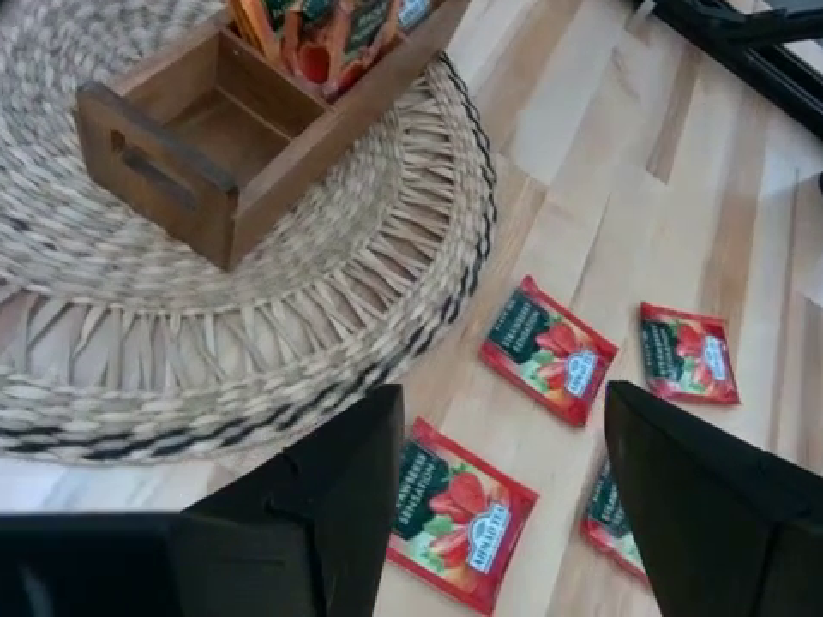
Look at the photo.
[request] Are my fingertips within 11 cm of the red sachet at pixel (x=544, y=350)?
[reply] no
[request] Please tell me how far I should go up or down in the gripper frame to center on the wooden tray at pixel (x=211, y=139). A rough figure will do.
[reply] up 4 cm
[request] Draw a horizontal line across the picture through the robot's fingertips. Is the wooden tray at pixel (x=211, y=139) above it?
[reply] yes
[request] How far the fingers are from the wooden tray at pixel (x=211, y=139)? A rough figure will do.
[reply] 25 cm
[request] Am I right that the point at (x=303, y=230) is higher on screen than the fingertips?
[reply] yes
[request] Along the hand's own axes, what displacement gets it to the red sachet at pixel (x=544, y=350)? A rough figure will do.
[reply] right 4 cm, down 8 cm and forward 20 cm
